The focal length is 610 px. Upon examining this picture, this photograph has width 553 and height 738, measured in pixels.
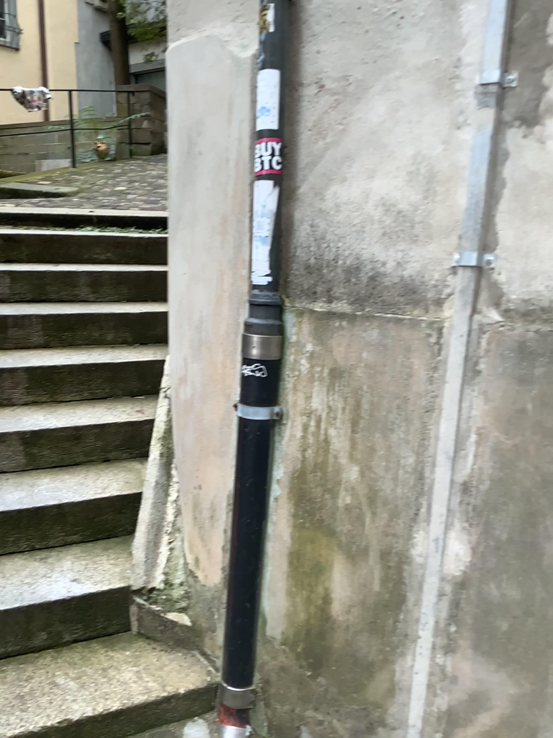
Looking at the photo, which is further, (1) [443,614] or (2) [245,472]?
(2) [245,472]

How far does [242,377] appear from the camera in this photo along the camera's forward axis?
1704mm

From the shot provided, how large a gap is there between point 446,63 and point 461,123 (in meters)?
0.16

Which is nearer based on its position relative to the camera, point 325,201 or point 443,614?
point 443,614

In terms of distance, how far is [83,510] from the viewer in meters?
2.31

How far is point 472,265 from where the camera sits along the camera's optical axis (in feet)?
4.62

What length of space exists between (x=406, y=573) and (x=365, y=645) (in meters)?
0.24

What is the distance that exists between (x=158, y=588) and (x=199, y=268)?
108 centimetres

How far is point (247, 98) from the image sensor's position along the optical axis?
1643 mm

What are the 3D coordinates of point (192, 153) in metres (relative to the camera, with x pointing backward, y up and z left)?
(-1.89, 0.64, 0.26)

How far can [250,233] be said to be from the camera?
5.44 feet

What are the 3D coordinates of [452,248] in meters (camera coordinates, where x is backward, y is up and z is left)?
(-1.44, 0.27, -0.42)

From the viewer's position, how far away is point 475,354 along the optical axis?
1.40 m

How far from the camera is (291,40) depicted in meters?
1.68

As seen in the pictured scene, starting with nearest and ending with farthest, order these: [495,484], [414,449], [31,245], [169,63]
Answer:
[495,484] < [414,449] < [169,63] < [31,245]

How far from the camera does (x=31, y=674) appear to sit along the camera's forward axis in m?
1.89

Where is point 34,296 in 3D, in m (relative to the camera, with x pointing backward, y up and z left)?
(-3.22, 0.34, 1.27)

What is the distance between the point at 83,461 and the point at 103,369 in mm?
549

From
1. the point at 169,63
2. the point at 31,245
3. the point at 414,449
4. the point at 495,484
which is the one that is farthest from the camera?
the point at 31,245

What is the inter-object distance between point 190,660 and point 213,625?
0.16m

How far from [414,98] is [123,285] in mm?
2226

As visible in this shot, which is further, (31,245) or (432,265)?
(31,245)

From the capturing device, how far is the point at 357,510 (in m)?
1.59
